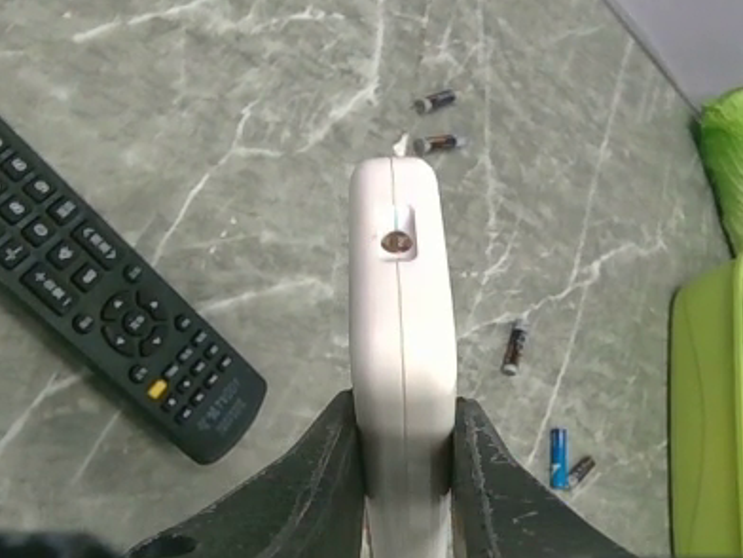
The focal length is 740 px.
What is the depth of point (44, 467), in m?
0.28
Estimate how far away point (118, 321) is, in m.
0.29
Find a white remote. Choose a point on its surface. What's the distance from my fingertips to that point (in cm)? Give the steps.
Where the fingertips would meet: pixel (415, 412), depth ≈ 14.9 cm
White remote: pixel (402, 319), depth ≈ 11.6 cm
Forward = object depth - fingertip depth = 11.6 - 14.9 = -3.3 cm
Right of the fingertips ≈ -0.1 cm
Down from the fingertips ≈ -1.8 cm
Total distance = √(forward² + right² + down²) = √((-3.3)² + (-0.1)² + (-1.8)²) = 3.8 cm
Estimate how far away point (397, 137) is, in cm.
46.1
